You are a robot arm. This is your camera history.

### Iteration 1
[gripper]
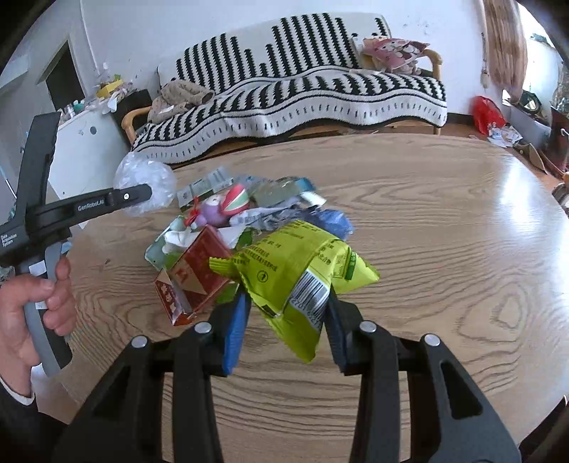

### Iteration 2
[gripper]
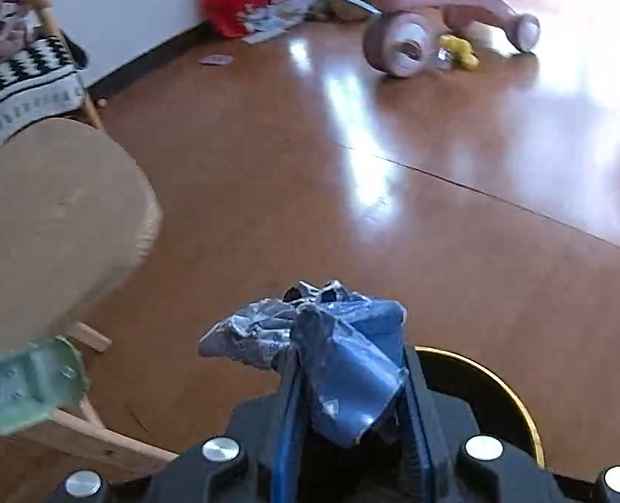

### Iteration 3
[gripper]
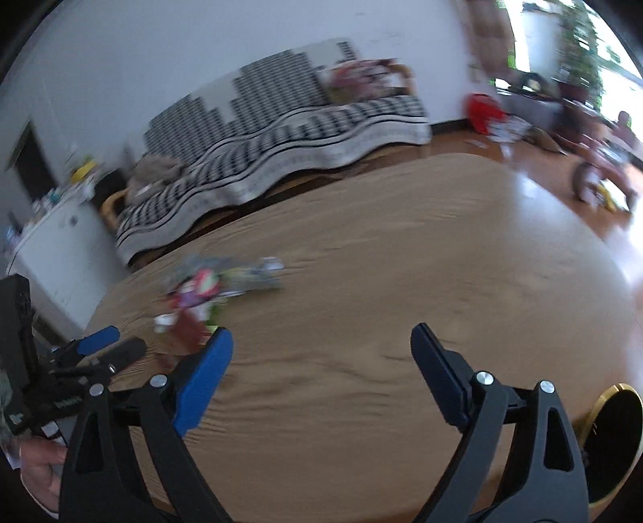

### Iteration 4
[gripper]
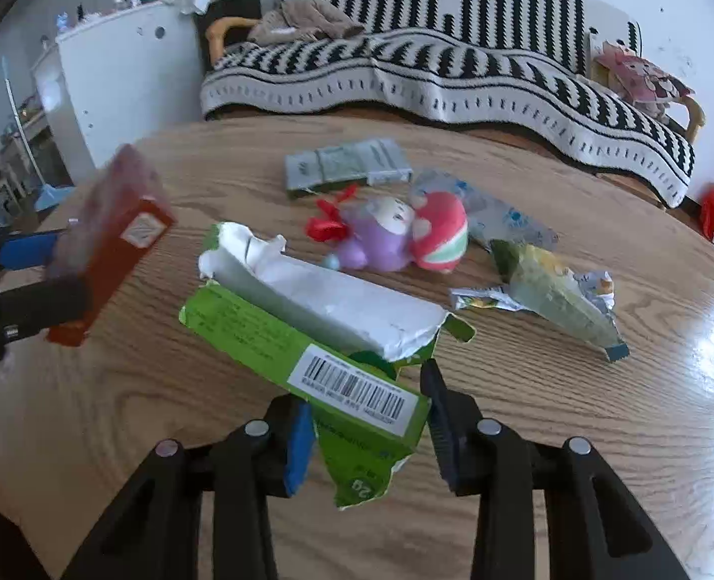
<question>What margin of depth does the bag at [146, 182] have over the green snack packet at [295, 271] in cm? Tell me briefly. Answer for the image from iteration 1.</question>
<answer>Something like 8.4 centimetres.</answer>
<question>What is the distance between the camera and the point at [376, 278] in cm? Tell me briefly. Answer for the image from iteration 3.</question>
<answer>I'd say 29.1 centimetres.</answer>
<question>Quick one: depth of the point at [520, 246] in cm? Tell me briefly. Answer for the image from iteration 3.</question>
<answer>24.6 centimetres.</answer>
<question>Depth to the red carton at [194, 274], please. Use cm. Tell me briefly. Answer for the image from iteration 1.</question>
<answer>Estimated at 18.0 centimetres.</answer>
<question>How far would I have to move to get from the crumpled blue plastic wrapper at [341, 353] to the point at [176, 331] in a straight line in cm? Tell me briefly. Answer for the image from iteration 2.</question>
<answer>Estimated: 80.4 centimetres.</answer>
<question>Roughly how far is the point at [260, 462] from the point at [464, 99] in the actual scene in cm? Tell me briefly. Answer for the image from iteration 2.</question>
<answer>They're about 132.8 centimetres apart.</answer>
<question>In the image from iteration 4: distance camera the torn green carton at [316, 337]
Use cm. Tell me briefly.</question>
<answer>Roughly 11.2 centimetres.</answer>
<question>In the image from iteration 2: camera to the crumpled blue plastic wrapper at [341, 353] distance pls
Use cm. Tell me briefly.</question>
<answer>The camera is 10.3 centimetres from the crumpled blue plastic wrapper at [341, 353].</answer>
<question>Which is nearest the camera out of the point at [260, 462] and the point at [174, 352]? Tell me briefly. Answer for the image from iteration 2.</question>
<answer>The closer one is the point at [260, 462].</answer>
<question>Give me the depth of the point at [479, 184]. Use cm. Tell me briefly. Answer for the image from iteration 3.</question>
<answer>Depth: 35.9 centimetres.</answer>
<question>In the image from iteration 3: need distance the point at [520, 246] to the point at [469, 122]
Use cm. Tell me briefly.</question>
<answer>Approximately 205.8 centimetres.</answer>
